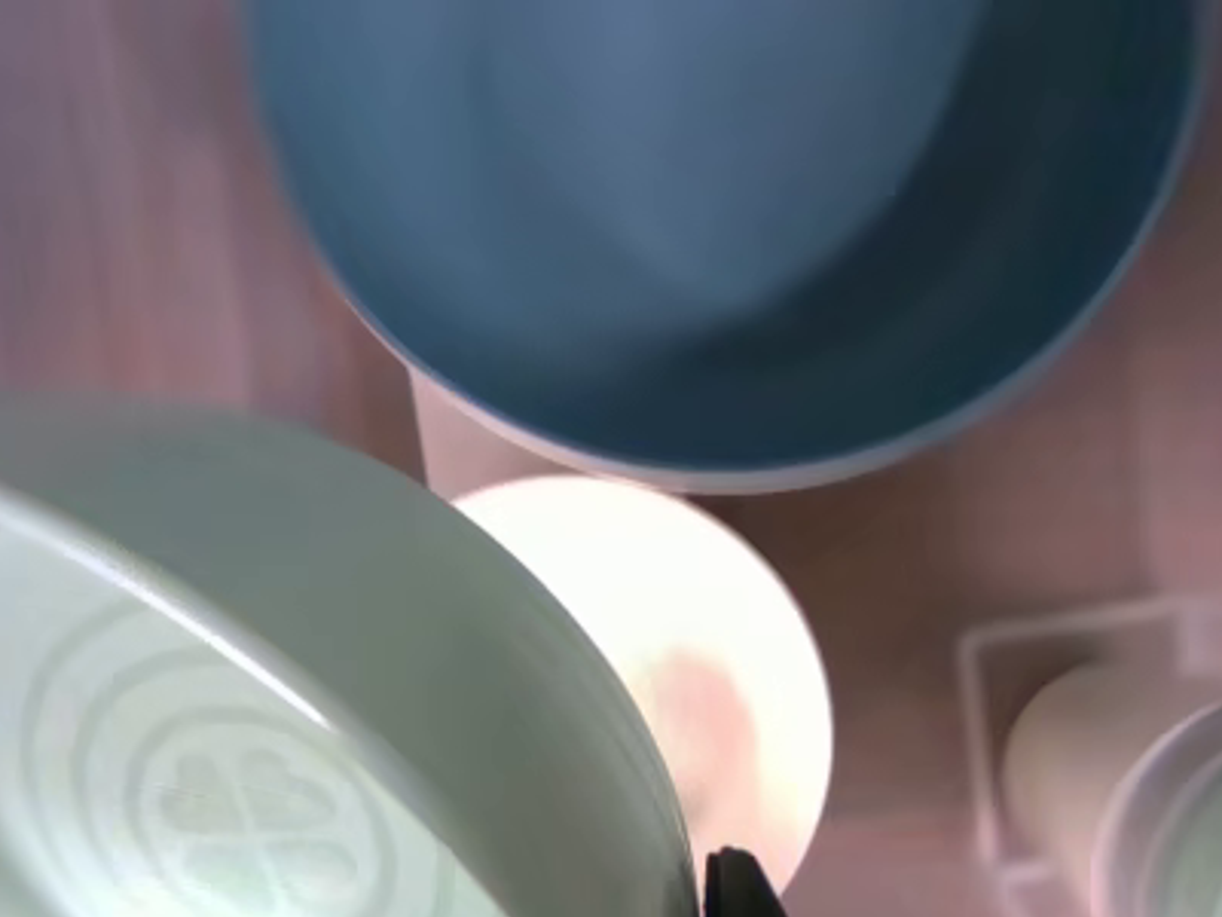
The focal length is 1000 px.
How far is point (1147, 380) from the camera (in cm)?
29.3
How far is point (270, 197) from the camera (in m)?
0.279
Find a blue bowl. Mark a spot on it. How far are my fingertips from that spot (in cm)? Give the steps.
Where the fingertips would meet: pixel (692, 904), depth ≈ 9.5 cm
Blue bowl: pixel (722, 227), depth ≈ 25.9 cm
Ahead = object depth − fingertip depth = 25.9 − 9.5 = 16.4 cm
Right of the fingertips ≈ 0.6 cm
Down from the fingertips ≈ -11.9 cm
Distance = √(ahead² + right² + down²) = √(16.4² + 0.6² + (-11.9)²) = 20.3 cm
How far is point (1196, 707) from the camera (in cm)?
20.9
